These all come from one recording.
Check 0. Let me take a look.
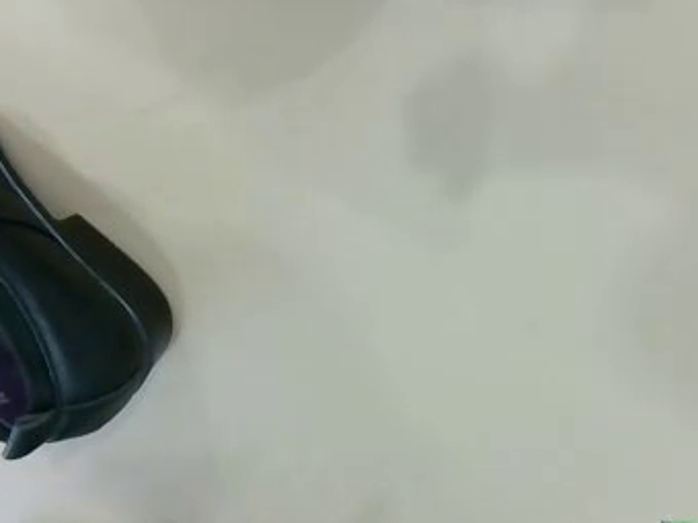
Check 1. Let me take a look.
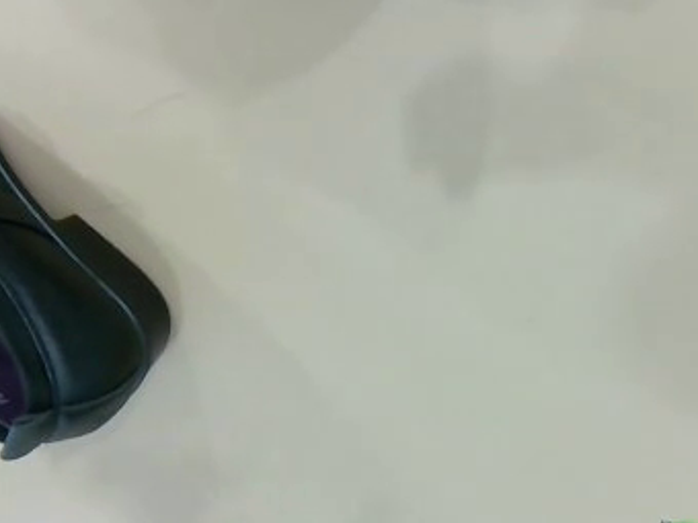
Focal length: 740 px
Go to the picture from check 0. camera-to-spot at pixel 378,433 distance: 13.6 inches
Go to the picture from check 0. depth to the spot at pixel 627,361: 11.9 inches
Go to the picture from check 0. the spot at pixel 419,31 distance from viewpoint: 11.0 inches
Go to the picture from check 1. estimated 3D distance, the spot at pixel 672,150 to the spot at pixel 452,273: 4.1 inches
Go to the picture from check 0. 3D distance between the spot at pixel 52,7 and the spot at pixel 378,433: 9.9 inches
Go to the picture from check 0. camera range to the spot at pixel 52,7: 12.3 inches
